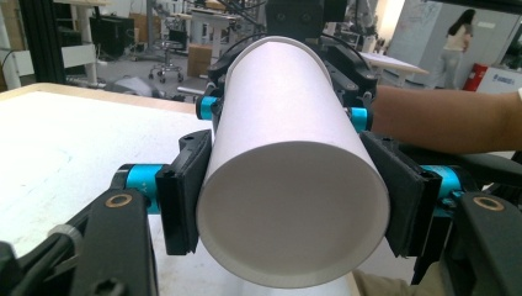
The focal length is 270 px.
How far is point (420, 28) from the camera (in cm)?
437.0
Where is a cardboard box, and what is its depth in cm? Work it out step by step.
Location: (200, 52)
Opposite edges: (199, 45), (199, 74)
Size in pixels = 74 - 45 = 29 px
Physical size ≈ 34.9 cm
Depth = focal length * physical size / size in pixels = 270 * 34.9 / 29 = 324.9 cm
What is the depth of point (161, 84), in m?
2.842
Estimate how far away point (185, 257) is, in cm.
21.9
